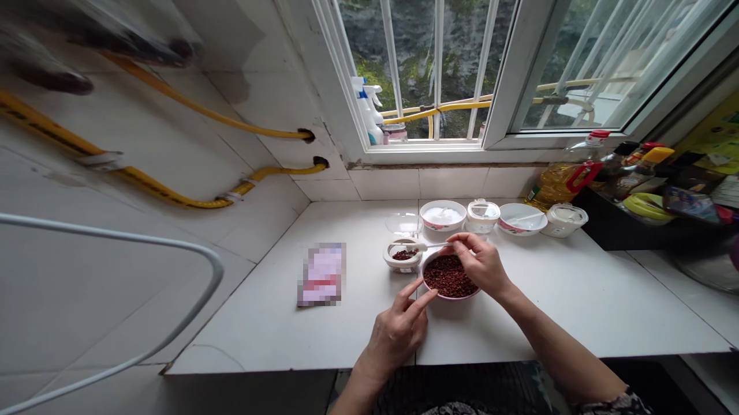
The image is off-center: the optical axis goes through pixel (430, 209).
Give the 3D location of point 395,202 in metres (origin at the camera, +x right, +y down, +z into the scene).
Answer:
(-0.116, -0.029, 0.606)

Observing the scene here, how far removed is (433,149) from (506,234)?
1.213 ft

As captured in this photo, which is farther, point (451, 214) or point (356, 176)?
point (356, 176)

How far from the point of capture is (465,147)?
1.701 feet

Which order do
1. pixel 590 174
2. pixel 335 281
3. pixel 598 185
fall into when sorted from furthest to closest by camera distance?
pixel 598 185
pixel 590 174
pixel 335 281

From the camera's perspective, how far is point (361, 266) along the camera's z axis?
16.17 inches

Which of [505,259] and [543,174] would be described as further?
[543,174]

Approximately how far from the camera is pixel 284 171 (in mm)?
475

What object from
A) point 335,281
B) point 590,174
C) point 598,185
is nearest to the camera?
point 335,281

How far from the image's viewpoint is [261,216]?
16.45 inches

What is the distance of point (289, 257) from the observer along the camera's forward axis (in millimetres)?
422

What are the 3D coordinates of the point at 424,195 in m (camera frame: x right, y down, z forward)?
(-0.019, -0.058, 0.596)

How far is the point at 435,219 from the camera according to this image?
0.447 meters

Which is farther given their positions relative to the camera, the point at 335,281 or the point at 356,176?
the point at 356,176

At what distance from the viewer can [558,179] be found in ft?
1.511

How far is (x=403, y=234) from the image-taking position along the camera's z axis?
384mm

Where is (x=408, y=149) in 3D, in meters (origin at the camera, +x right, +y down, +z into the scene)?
(-0.059, -0.222, 0.510)

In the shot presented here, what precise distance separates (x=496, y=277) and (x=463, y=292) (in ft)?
0.325

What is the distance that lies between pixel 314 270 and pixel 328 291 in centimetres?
9.6

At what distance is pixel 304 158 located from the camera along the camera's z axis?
1.538ft

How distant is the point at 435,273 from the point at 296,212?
47.5cm

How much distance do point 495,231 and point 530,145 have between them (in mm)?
333

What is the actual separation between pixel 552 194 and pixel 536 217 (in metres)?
0.101
